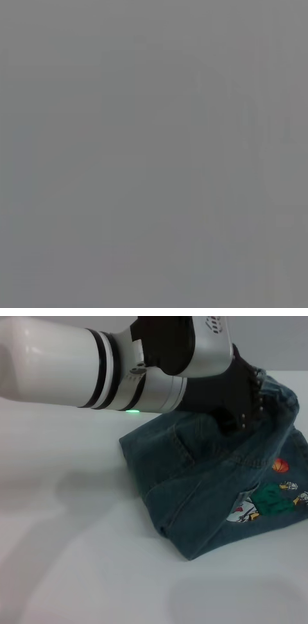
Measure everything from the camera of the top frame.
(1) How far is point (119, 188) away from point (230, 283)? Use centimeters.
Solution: 7.2
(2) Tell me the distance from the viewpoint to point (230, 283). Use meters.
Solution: 0.411
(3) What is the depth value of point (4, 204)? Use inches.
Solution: 17.5
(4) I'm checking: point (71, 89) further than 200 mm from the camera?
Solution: yep
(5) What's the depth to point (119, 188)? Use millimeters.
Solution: 420
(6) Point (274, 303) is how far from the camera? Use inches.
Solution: 16.0
